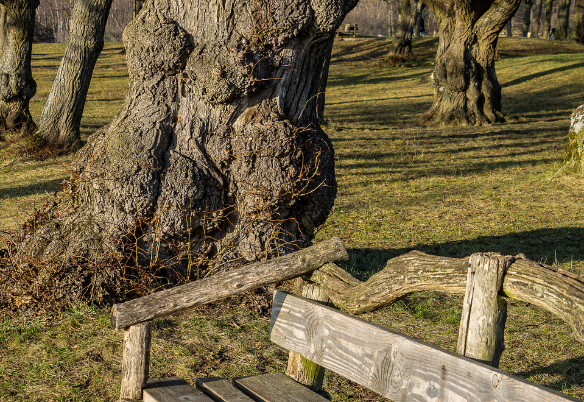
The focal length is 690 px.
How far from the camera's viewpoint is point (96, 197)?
17.4 ft

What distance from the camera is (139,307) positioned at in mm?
3124

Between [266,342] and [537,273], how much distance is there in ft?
9.29

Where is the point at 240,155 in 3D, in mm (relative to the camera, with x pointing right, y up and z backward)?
(-407, 361, -5396)

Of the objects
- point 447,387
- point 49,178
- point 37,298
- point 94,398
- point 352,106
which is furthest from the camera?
point 352,106

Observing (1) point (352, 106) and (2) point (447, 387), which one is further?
(1) point (352, 106)

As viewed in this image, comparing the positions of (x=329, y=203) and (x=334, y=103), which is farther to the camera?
(x=334, y=103)

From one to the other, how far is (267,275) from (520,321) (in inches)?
116

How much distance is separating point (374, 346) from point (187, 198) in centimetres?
278

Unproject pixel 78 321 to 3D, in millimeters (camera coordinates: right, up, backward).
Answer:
(-1578, -886, -5096)

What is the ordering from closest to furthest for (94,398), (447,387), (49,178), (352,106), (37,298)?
(447,387) → (94,398) → (37,298) → (49,178) → (352,106)

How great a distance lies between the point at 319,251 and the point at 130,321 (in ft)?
3.06

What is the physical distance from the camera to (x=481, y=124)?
1542cm

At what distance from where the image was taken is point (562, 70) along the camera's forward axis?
23068 millimetres

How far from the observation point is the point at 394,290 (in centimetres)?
299

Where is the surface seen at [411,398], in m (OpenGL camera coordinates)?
(0.44, -0.73, -2.62)

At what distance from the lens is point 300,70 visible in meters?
5.45

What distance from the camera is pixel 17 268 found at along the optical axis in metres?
5.30

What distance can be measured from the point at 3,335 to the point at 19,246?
2.64ft

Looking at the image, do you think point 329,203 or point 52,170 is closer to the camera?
point 329,203

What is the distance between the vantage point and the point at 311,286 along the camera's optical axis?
3.37 metres

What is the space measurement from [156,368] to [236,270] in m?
1.51

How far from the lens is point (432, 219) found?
321 inches
